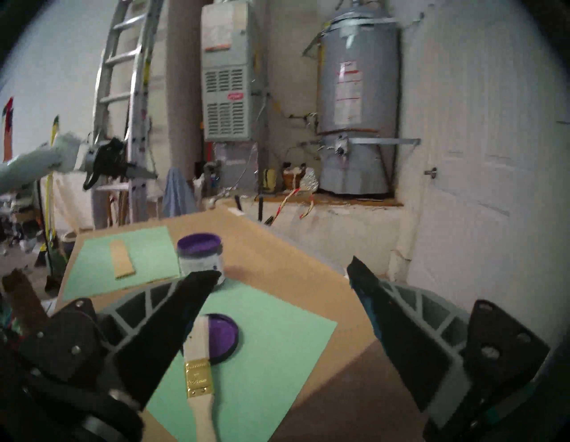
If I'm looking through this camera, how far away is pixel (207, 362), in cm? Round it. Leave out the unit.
20
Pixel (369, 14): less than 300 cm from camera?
yep
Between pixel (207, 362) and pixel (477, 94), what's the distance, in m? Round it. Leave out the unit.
1.34
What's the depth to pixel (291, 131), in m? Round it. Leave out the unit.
2.18
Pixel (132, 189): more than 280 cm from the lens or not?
nope
